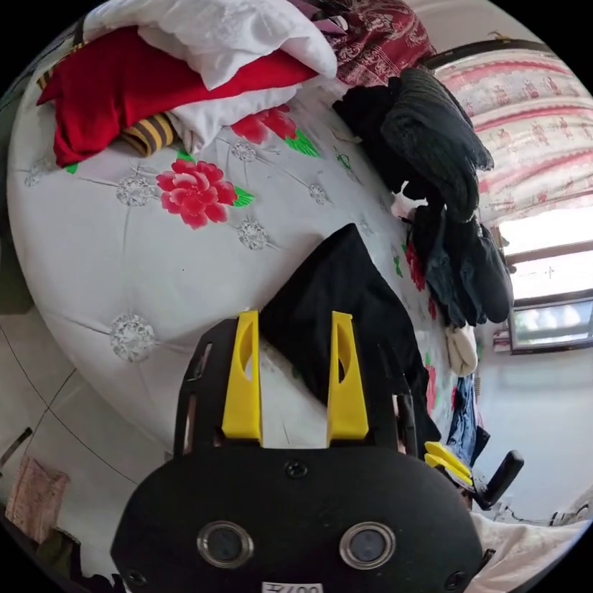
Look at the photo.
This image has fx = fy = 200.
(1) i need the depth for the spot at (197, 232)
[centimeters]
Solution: around 13.9 cm
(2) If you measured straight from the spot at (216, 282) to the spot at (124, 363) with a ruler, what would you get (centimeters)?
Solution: around 8.5 cm
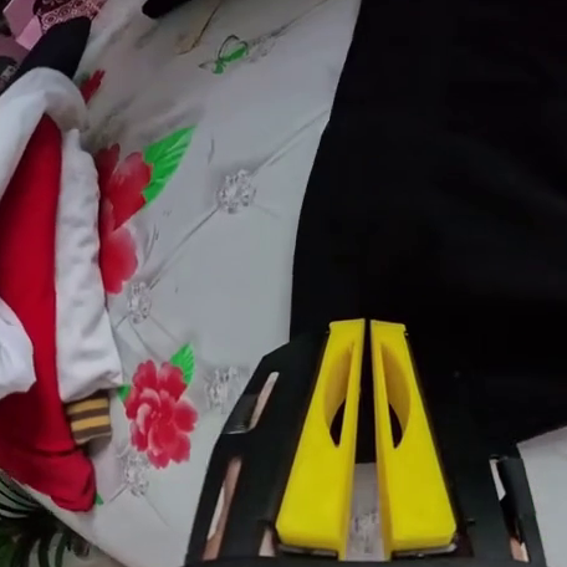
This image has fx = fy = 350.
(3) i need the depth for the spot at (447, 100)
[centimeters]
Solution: around 16.4 cm
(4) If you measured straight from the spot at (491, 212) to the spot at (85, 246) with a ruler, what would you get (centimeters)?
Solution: around 26.9 cm
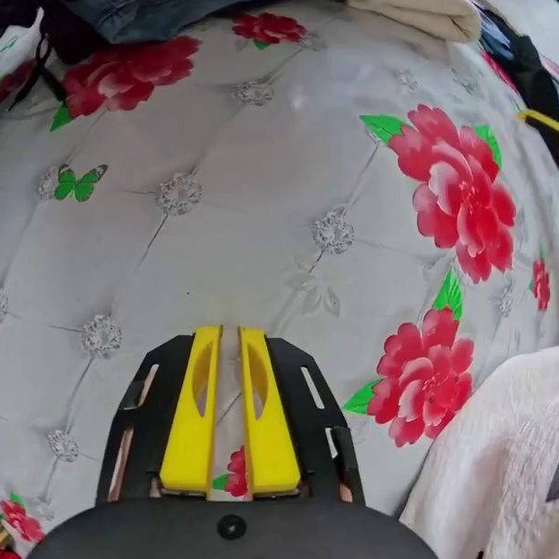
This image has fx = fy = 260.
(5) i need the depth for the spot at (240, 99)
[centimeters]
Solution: around 16.9 cm
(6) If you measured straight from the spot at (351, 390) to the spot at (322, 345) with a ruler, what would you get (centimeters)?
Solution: around 4.1 cm
